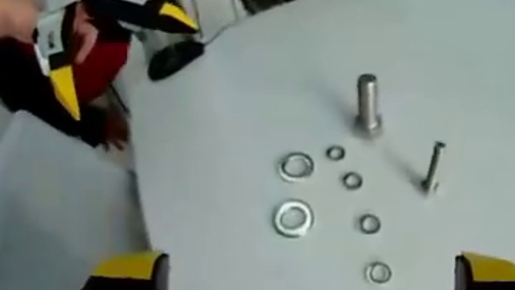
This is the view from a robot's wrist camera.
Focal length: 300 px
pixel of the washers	x=294, y=219
